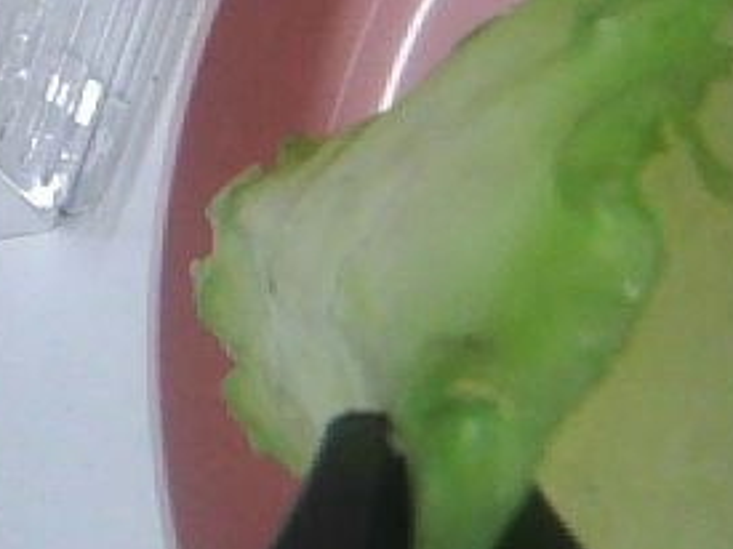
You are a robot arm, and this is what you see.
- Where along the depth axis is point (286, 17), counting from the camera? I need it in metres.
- Roughly 0.202 m.
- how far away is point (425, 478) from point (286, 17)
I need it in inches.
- Just about 4.6 in.
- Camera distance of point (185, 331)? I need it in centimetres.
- I'd estimate 20.8 cm.
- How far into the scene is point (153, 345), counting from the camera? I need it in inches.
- It's 8.1 in away.
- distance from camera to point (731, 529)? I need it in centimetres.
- Roughly 14.9 cm.
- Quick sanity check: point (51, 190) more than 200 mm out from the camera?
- Yep
